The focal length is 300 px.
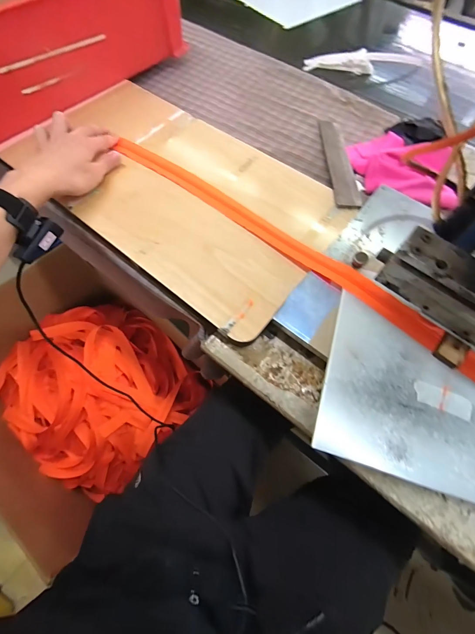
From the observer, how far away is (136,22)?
0.54 meters

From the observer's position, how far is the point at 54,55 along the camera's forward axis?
485mm

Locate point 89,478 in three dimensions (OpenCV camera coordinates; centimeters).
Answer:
(-42.8, 46.7, 85.7)

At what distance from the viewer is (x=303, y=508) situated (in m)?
0.51

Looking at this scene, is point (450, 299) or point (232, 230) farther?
point (232, 230)

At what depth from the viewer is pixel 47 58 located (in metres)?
0.48

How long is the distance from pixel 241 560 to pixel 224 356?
290mm

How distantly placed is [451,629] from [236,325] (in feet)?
4.18

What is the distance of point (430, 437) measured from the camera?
1.017 feet

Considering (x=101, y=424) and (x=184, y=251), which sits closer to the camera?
(x=184, y=251)

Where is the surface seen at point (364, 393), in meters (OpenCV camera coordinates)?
(0.140, 0.084, 0.325)

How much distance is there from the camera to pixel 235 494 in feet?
1.49

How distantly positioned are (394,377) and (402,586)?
1.00 m

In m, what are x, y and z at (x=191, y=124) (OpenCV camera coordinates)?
(-0.082, -0.346, 0.533)

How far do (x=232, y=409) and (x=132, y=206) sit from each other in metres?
0.36

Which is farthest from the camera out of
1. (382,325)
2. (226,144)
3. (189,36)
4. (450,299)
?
(189,36)

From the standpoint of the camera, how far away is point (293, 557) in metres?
0.48

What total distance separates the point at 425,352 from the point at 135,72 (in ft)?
2.39

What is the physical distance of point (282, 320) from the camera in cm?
37.4

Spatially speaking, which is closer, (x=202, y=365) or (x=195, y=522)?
(x=195, y=522)

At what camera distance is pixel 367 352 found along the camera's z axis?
34.2cm

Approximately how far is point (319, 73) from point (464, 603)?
5.077 feet

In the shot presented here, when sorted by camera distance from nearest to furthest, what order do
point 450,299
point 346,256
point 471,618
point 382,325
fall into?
1. point 450,299
2. point 382,325
3. point 346,256
4. point 471,618
